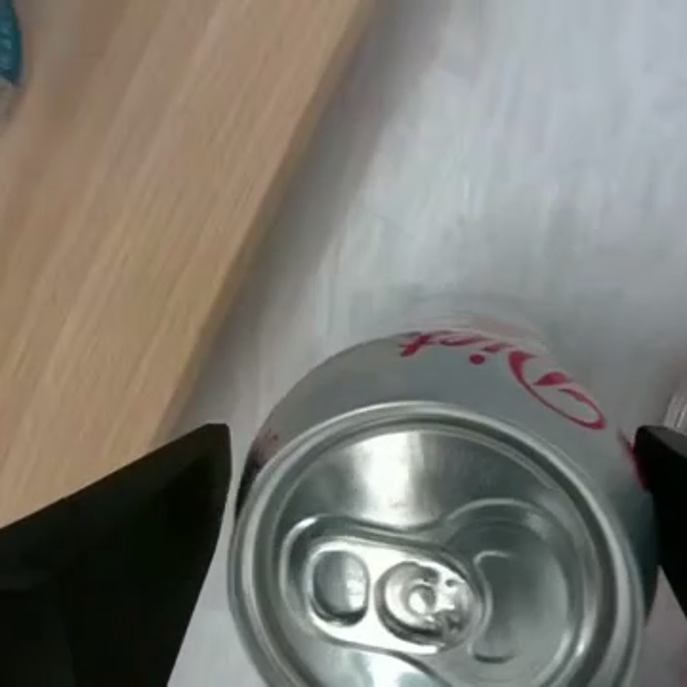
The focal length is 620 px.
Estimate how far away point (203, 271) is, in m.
0.164
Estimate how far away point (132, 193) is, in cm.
16.5
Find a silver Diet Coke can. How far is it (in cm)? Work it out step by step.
Pixel: (434, 554)
Edges: (237, 501), (649, 501)
Size in the image = 649 - 237 = 412 px
Physical size ≈ 5.9 cm
Depth = focal length · physical size / size in the image = 620 · 5.9 / 412 = 8.9 cm
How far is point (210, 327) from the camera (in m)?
0.171
